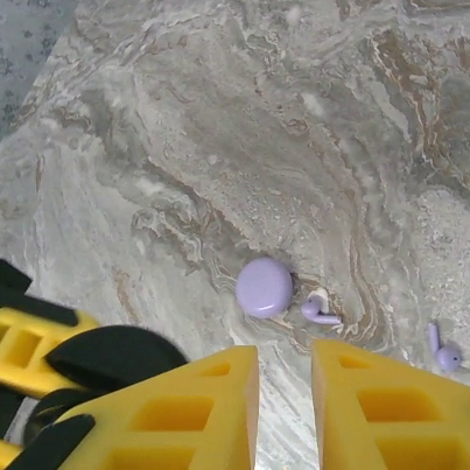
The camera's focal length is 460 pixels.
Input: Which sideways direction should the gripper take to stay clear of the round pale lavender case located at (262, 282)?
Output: Right
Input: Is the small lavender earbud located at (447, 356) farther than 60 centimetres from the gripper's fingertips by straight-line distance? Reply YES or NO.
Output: NO
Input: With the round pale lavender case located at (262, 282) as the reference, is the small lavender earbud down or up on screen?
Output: Down
